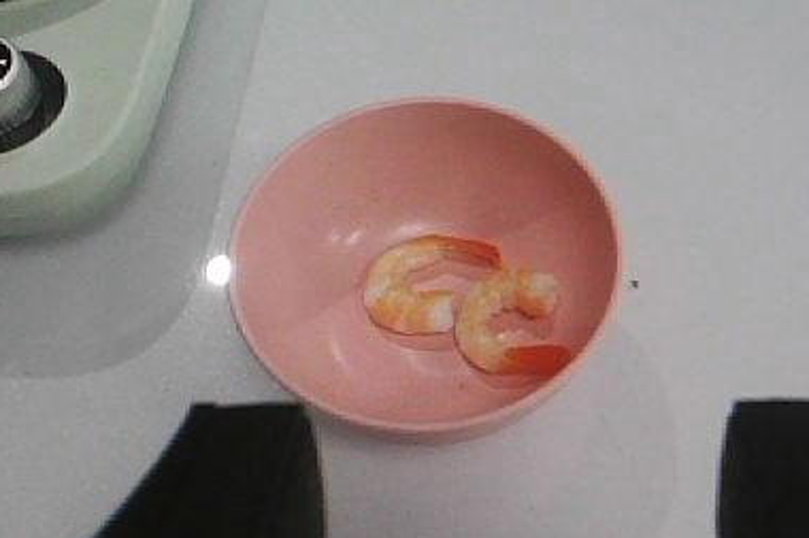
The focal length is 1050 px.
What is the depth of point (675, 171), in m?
0.453
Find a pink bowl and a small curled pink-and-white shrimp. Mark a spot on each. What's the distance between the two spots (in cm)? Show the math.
Pink bowl: at (390, 173), depth ≈ 40.4 cm
Small curled pink-and-white shrimp: at (401, 307), depth ≈ 39.6 cm
Offset in the image plane ≈ 5.1 cm
Depth offset = 40.4 − 39.6 = 0.8 cm
Straight-line distance = √(offset in the image plane² + depth offset²) = √(5.1² + 0.8²) = 5.2 cm
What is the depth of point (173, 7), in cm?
43.0
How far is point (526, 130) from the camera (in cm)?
39.0
